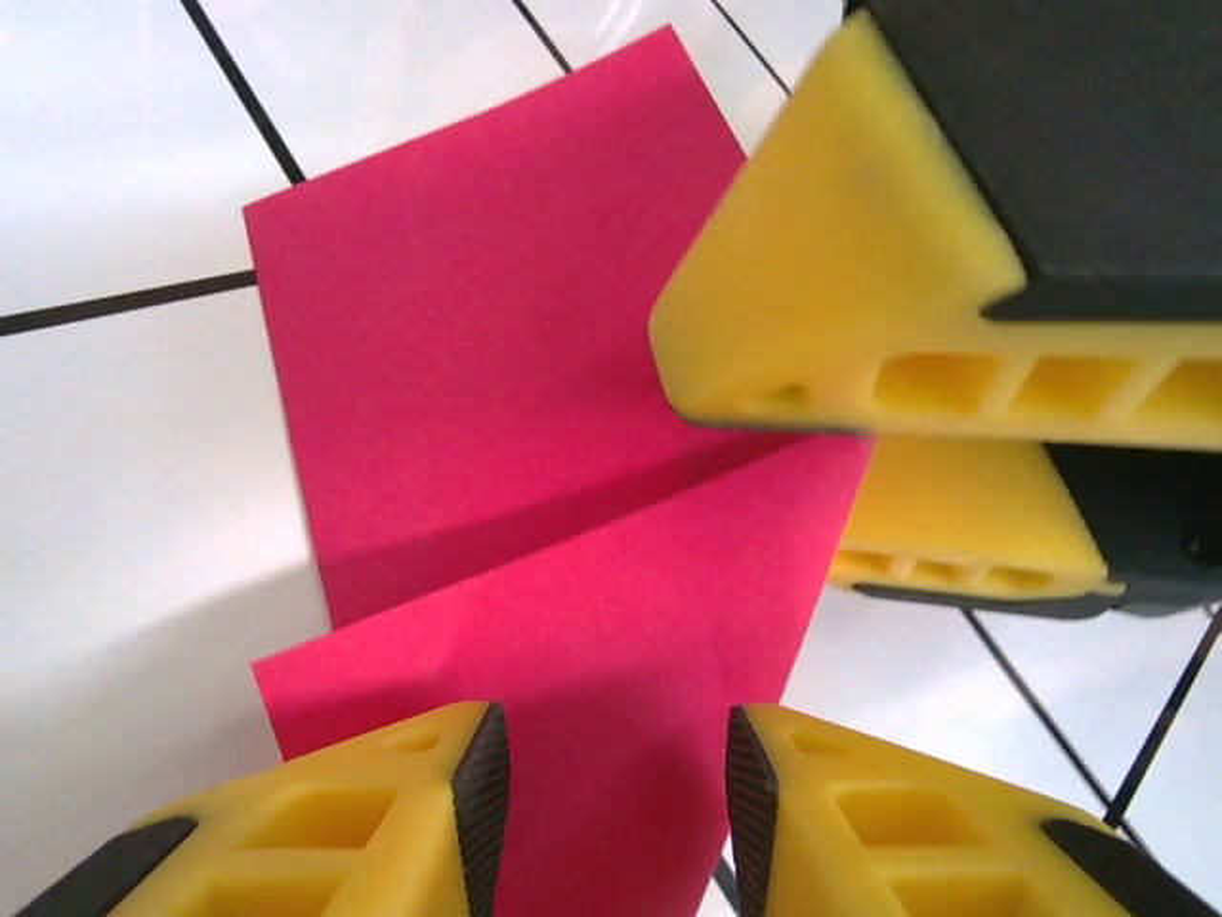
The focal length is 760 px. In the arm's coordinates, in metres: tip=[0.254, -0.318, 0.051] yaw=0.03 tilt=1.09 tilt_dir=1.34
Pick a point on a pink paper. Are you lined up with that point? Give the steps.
Pink paper: at (617, 640)
Where the gripper would land, going straight down: (573, 759)
Gap right in the picture ≈ 0.003 m
Gap up in the picture ≈ 0.014 m
Picture right, in the arm's axes = (cos(yaw), sin(yaw)) = (cos(0.03), sin(0.03)) = (1.000, 0.030)
Picture up, in the arm's axes = (-sin(yaw), cos(yaw)) = (-0.030, 1.000)
Move = gap right · picture right + gap up · picture up = 0.003 · (1.000, 0.030) + 0.014 · (-0.030, 1.000) = (0.003, 0.014) m
New position = tip + move = (0.254, -0.318) + (0.003, 0.014) = (0.257, -0.304) m
Distance to move = √(0.003² + 0.014²) = 0.014 m
Lined up (within 0.02 m)? 0.014 < 0.02, so yes
